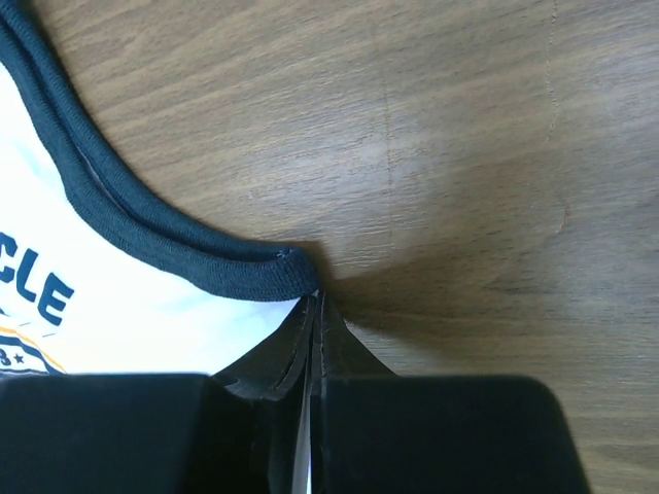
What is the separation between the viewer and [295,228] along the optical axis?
0.146 metres

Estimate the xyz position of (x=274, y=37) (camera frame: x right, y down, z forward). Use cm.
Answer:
(-1.8, -6.7, 12.7)

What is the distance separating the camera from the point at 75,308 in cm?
20.7

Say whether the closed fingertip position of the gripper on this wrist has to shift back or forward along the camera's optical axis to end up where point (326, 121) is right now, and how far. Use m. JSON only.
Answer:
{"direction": "back", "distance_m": 0.021}

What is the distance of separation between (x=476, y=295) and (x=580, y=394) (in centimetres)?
4.3

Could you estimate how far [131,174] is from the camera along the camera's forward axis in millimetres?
169

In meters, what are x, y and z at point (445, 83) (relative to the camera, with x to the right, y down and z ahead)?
(0.031, -0.046, 0.112)

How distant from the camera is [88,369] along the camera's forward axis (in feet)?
0.727

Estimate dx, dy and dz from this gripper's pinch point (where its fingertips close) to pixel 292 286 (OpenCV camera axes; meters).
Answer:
(-0.009, -0.006, 0.001)

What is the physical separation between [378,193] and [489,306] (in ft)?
0.161

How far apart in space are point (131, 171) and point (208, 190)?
40 mm

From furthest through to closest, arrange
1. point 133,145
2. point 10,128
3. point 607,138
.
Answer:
point 10,128 > point 133,145 > point 607,138

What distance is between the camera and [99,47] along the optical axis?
15.6 centimetres

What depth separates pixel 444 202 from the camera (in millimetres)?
122

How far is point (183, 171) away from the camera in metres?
0.158

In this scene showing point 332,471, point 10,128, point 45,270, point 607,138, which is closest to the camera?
point 332,471

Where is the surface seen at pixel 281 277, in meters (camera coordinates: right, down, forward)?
(-0.018, 0.010, 0.150)

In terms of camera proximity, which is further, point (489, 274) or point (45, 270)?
point (45, 270)

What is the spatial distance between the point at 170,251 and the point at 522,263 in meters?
0.133

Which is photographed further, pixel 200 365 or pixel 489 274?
pixel 200 365

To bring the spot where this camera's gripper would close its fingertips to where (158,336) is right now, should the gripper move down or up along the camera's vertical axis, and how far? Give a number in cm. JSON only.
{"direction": "down", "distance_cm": 2.2}

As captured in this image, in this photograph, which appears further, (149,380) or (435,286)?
(435,286)

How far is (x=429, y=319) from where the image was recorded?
5.33 inches

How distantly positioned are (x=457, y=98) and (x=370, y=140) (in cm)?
2.8

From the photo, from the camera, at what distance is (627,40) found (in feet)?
0.306

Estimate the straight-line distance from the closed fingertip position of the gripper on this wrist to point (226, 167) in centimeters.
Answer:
6.0
